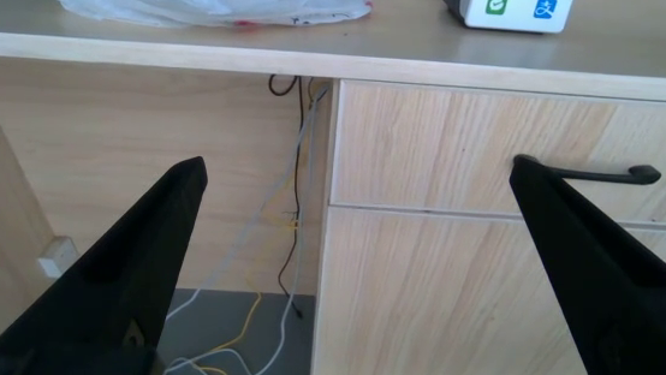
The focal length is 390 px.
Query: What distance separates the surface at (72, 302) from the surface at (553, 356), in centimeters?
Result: 61.3 centimeters
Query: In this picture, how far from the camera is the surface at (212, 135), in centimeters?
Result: 94.6 centimeters
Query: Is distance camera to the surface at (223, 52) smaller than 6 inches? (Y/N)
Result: N
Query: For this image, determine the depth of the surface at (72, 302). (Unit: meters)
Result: 0.073 meters
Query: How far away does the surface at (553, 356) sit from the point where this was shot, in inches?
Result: 20.8 inches
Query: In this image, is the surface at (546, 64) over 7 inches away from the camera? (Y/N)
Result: Y
